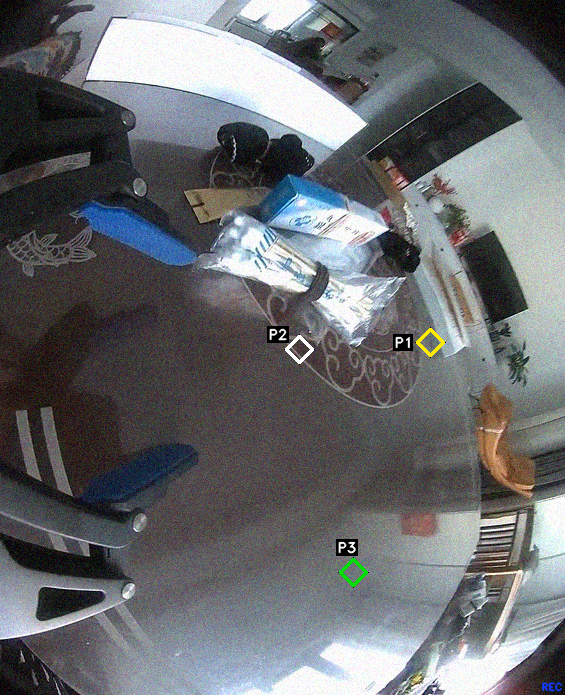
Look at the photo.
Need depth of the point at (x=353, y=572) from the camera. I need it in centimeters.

Approximately 15.3 centimetres.

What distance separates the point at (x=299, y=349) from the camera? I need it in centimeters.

Approximately 18.2 centimetres.

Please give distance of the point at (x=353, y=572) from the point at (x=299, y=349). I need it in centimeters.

Approximately 18.4 centimetres.

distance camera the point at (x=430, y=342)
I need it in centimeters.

Approximately 34.7 centimetres.

